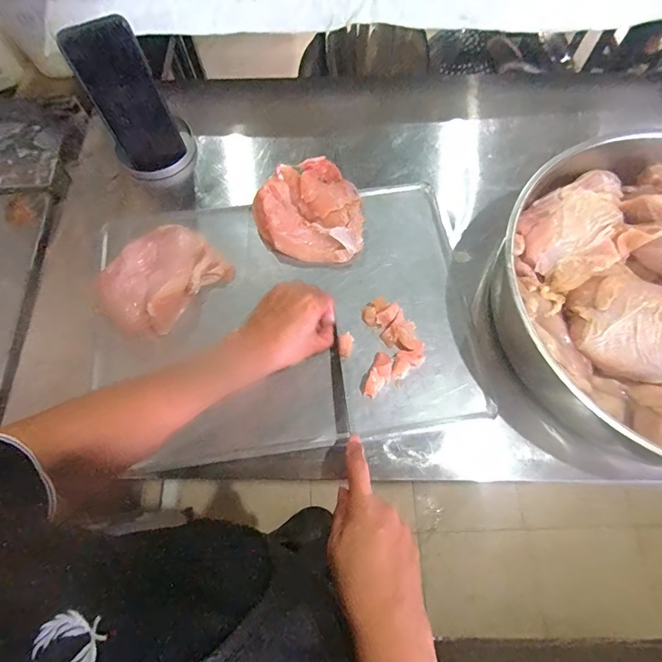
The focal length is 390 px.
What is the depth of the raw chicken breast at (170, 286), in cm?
48.5
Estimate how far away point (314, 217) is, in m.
0.502
